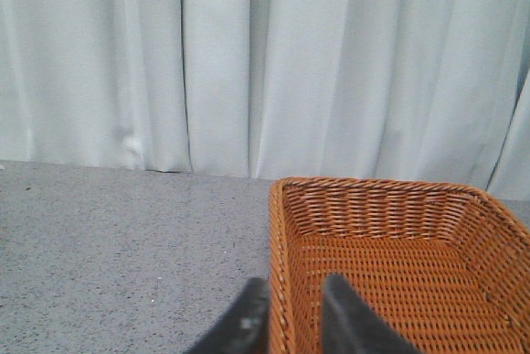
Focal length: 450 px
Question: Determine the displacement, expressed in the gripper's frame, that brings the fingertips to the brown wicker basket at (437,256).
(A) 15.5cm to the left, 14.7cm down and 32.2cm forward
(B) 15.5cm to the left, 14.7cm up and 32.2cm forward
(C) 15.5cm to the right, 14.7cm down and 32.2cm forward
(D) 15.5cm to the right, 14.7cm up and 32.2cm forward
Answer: C

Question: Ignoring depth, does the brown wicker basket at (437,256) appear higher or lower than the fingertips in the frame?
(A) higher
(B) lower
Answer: A

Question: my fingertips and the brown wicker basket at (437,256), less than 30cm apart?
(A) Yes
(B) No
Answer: B

